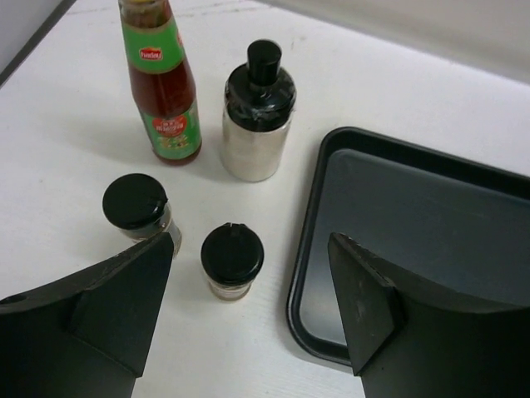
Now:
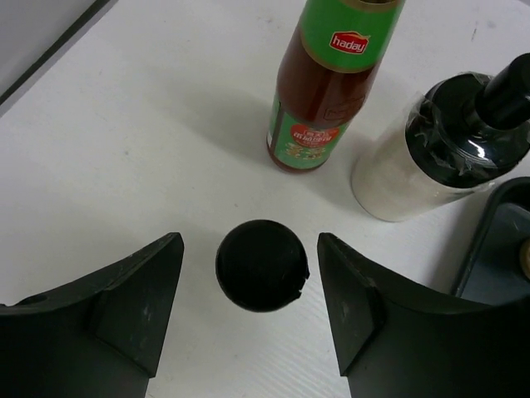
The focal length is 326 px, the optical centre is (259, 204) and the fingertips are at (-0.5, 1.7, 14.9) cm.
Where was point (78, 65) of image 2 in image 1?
out of view
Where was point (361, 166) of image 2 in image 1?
[221, 147]
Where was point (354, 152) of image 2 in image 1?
[217, 141]
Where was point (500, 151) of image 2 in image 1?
[276, 98]
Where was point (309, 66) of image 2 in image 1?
[139, 75]
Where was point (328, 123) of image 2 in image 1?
[171, 112]
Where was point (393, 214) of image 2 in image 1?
[262, 172]
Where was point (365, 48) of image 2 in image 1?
[162, 55]
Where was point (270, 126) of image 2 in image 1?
[146, 133]
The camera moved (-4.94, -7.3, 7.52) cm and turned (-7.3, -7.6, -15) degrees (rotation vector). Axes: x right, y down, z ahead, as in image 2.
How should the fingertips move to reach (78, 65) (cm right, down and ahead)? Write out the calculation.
Same point in image 1: out of view, so can't triangulate
Estimated depth ~ 28.0 cm
Right of the camera ~ -15.8 cm
Down from the camera ~ -12.1 cm
Offset = (right, down, depth) - fingertips = (-15.8, -12.1, 28.0) - (-0.5, 1.7, 14.9) = (-15.3, -13.8, 13.1) cm
Between the fingers? no
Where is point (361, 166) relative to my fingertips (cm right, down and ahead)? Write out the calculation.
Same point in image 1: (221, 147)
Lens distortion: small
Without the rotation = (221, 147) rotated by (7.3, 7.6, 15) degrees = (285, 101)
Disparity in x = 285 - 361 = -76 px
Pixels from centre = 285 - 259 = 26 px
Depth = (focal length * move right - pixels from centre * move ahead) / disparity = (326 * (-4.94) - 26 * 7.52) / (-76) = (-1610.44 - 195.52) / (-76) = -1805.96 / (-76) = 23.8 cm
Right of the camera = (x - centre x) * depth / focal length = (361 - 259) * 23.8 / 326 = 7.4 cm
Down from the camera = (y - centre y) * depth / focal length = (166 - 204) * 23.8 / 326 = -2.8 cm
Offset = (right, down, depth) - fingertips = (7.4, -2.8, 23.8) - (-0.5, 1.7, 14.9) = (7.9, -4.5, 8.9) cm
Between the fingers? no
